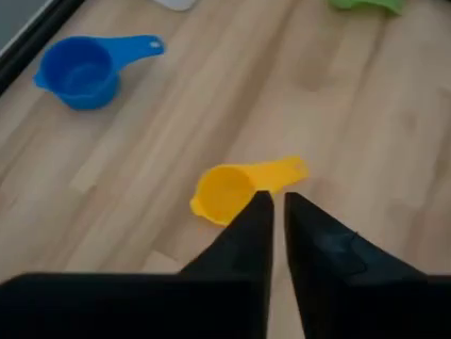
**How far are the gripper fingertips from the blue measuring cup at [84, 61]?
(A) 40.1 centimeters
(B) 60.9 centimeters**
A

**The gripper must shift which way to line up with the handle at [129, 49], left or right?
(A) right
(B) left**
B

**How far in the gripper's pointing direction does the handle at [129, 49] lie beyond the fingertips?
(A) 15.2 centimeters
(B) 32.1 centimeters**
B

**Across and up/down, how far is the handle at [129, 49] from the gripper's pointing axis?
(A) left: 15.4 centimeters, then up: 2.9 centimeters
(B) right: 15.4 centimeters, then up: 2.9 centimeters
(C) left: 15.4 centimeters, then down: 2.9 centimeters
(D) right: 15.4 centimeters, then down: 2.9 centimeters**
A

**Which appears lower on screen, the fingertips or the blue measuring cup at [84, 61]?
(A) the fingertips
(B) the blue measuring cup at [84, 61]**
A

